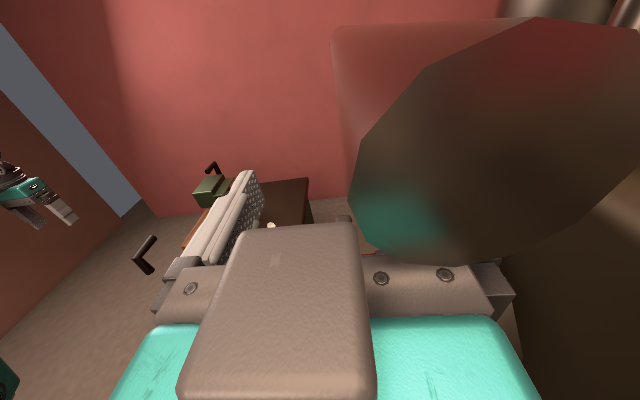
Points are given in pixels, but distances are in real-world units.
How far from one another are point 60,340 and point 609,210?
2.812 m

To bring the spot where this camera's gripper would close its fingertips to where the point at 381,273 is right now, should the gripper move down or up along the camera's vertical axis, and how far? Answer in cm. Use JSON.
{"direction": "down", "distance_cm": 3.7}

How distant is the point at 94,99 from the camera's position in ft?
6.219

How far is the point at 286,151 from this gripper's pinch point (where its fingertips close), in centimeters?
205.9

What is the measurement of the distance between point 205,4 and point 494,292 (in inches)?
83.64

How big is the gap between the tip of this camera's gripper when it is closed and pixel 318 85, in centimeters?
185.9

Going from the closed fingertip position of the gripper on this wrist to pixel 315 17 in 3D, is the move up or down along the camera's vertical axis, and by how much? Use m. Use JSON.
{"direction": "up", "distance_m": 1.225}

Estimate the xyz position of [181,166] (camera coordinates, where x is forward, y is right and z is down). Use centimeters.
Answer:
(227.0, -139.4, -33.7)

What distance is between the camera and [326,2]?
4.871 feet

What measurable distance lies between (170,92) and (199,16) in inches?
24.66

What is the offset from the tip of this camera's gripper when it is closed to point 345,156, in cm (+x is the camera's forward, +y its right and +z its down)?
(-9.7, 0.3, 0.3)

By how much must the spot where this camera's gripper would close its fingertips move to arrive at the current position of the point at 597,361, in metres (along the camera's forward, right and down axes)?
(0.127, 0.346, 0.219)

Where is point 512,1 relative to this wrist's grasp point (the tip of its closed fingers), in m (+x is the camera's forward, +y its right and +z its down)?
(0.144, 0.254, -0.251)

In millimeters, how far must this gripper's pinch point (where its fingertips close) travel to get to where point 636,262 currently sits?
342

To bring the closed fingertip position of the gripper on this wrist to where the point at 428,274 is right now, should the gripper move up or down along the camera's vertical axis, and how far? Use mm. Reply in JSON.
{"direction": "down", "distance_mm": 36}

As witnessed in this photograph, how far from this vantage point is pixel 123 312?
5.735 ft

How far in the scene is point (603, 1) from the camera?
0.236m

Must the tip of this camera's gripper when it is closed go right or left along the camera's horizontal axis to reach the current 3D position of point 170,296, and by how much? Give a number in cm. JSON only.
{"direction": "left", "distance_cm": 5.2}

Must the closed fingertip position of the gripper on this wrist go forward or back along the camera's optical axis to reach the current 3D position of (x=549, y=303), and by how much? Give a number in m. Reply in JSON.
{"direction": "forward", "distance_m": 0.188}

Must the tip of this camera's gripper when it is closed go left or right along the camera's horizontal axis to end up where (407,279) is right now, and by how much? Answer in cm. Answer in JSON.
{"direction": "right", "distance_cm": 2.1}
